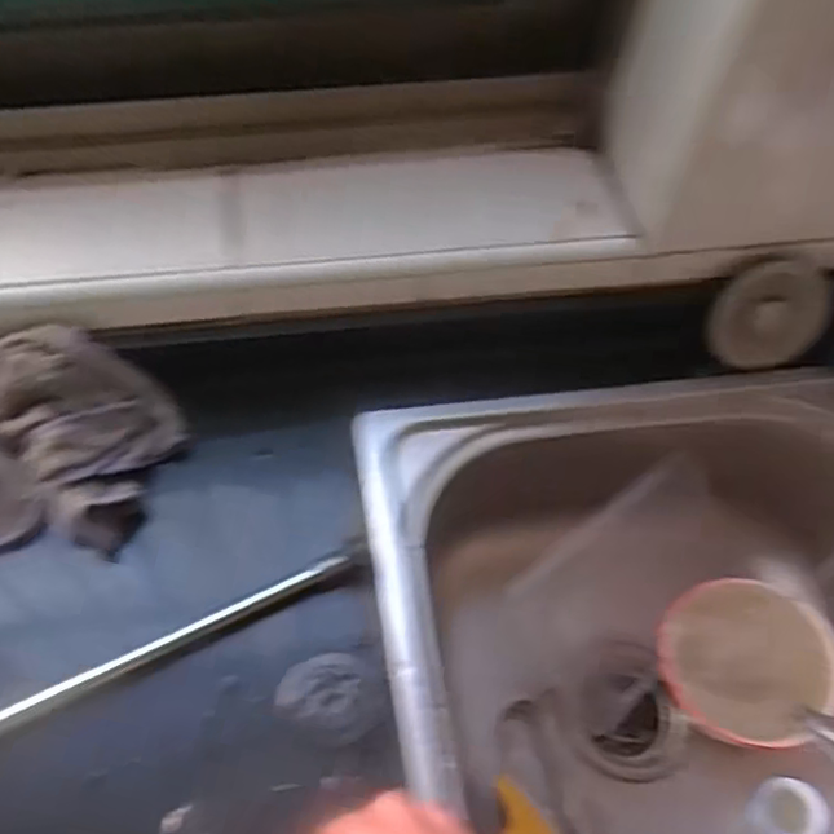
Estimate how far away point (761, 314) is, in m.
0.619
